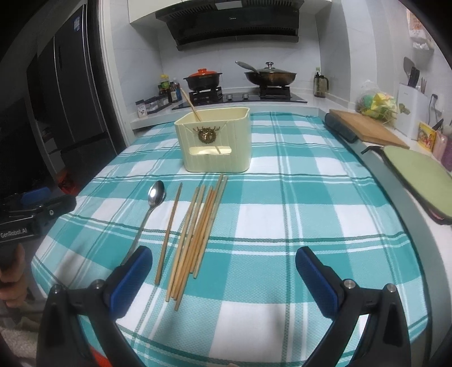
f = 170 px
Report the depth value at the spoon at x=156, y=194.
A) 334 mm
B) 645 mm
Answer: A)
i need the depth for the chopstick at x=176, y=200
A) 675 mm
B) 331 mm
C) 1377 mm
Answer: B)
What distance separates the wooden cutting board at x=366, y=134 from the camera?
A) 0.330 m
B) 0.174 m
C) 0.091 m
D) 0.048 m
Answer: A)
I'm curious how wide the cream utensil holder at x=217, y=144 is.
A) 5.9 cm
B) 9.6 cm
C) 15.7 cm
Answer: C)
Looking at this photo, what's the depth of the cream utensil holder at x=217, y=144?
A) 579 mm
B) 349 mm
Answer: B)
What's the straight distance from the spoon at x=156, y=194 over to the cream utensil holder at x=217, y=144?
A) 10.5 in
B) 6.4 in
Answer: B)
